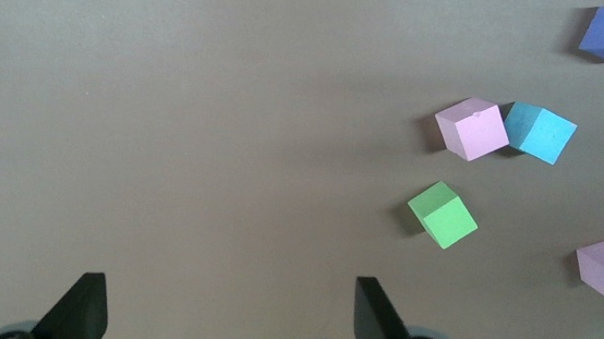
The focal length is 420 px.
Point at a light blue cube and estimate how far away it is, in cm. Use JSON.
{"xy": [536, 131], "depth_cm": 56.8}
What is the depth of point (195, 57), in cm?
58.6
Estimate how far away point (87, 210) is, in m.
0.632
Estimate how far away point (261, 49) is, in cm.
58.7
